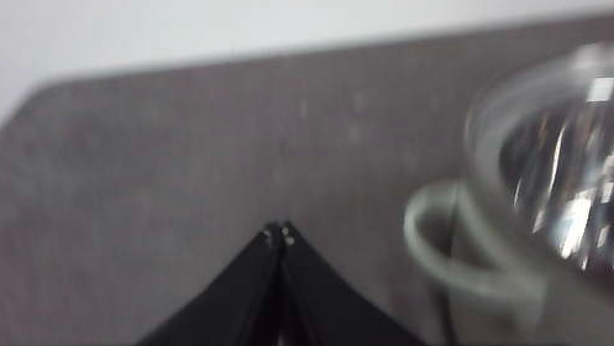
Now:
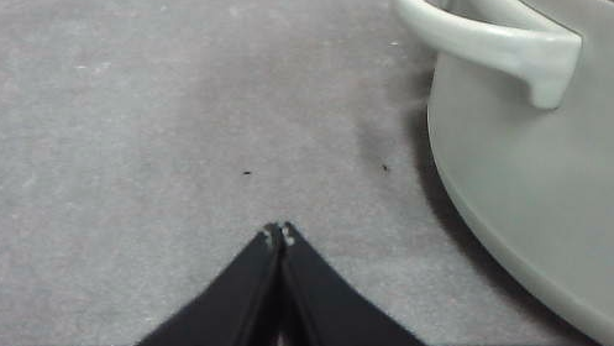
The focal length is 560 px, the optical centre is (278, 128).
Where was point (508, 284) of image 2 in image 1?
out of view
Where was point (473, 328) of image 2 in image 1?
out of view
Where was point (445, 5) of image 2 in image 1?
[448, 231]
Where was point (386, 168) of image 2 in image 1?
hidden
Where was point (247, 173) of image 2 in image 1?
out of view
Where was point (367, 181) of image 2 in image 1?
out of view
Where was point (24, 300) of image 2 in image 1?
out of view
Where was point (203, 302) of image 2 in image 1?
on the gripper
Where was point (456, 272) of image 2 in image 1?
out of view
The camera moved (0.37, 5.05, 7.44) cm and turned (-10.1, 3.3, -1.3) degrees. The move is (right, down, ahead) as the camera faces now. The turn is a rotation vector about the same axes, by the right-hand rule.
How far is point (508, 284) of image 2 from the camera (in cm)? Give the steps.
In image 1: out of view, so can't triangulate
Estimated depth ≈ 23.7 cm
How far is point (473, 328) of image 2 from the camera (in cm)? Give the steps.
In image 1: out of view, so can't triangulate
Estimated depth ≈ 22.2 cm
